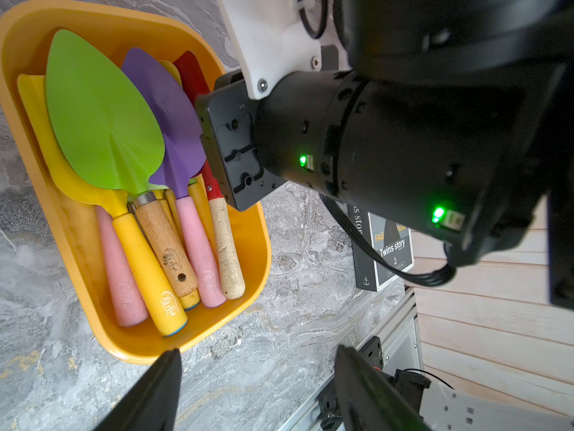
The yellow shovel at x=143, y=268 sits 7.0 inches from the camera.
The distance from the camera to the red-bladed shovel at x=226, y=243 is 8.6 inches.
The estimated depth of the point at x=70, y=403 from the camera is 6.9 inches.
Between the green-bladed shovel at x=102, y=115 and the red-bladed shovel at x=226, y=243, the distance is 5.2 inches.
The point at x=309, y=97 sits 4.4 inches from the camera.
